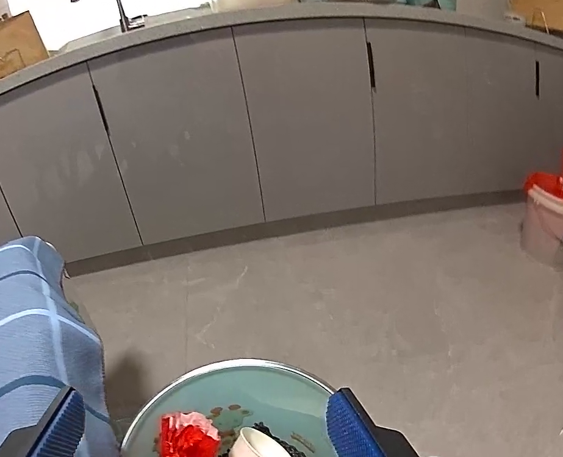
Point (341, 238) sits 51.5 in from the camera.
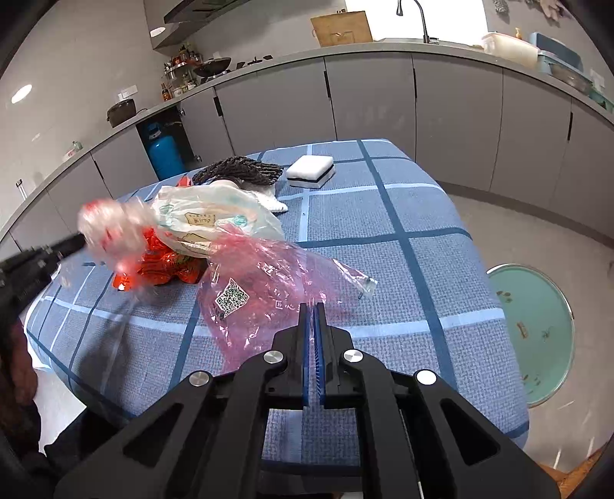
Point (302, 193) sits 13.2 in from the camera.
